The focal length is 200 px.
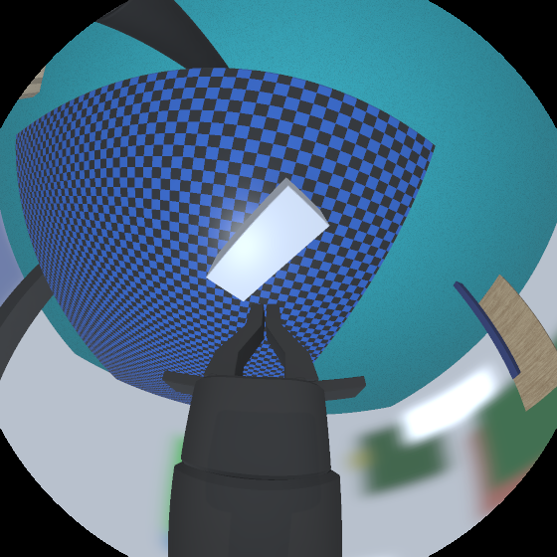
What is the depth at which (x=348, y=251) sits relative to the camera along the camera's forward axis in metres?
0.229

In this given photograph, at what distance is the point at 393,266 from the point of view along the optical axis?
1289 millimetres

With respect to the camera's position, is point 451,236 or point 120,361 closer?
point 120,361

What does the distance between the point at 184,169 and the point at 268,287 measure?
0.181 meters

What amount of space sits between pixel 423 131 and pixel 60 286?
1.711 m

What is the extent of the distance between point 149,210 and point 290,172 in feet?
0.560

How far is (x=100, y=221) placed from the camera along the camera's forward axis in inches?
7.60

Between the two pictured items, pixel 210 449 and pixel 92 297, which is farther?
pixel 92 297

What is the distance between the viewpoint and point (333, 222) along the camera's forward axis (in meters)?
0.207

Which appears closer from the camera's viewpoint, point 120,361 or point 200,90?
point 200,90

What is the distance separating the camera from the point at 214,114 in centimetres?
13.5

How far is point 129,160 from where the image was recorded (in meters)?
0.152

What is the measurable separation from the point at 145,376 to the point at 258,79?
31.71 inches

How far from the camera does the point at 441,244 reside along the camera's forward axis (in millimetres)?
1152

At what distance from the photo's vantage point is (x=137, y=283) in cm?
26.3

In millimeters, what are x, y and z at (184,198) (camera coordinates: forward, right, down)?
(188, -104, -88)

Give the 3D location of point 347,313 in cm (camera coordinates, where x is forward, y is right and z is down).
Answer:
(29.9, 11.1, 5.7)
